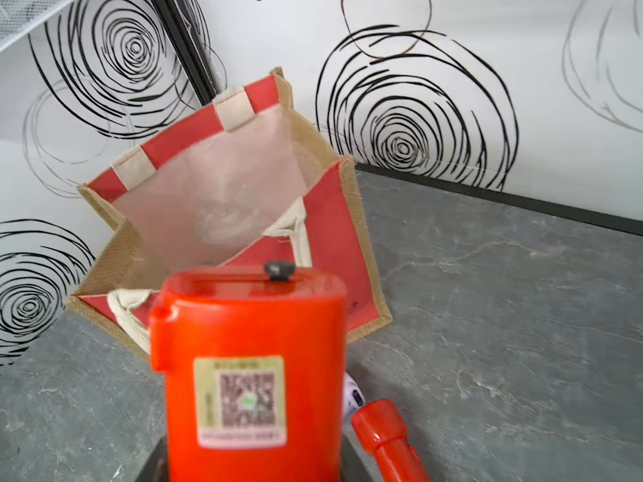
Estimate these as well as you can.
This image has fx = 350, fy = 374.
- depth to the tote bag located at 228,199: 45cm.
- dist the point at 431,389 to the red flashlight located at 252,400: 36cm.
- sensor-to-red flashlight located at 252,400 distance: 6cm.
